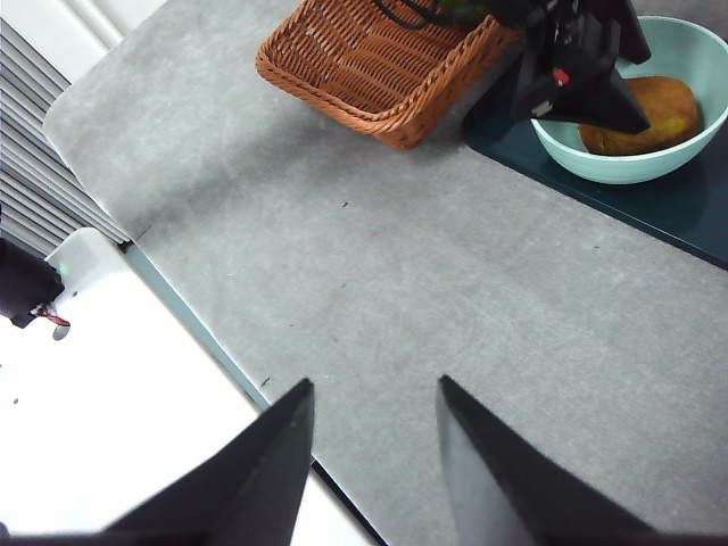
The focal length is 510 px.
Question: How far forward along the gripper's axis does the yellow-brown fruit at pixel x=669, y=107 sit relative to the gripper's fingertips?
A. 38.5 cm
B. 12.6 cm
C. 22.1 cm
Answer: C

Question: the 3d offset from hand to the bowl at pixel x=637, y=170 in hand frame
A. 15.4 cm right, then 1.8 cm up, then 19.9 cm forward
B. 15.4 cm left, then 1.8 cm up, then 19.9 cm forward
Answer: A

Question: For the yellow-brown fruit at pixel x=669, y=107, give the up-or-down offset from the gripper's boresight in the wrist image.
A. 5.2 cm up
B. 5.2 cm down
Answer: A

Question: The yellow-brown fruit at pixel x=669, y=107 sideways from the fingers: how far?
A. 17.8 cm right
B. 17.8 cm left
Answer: A

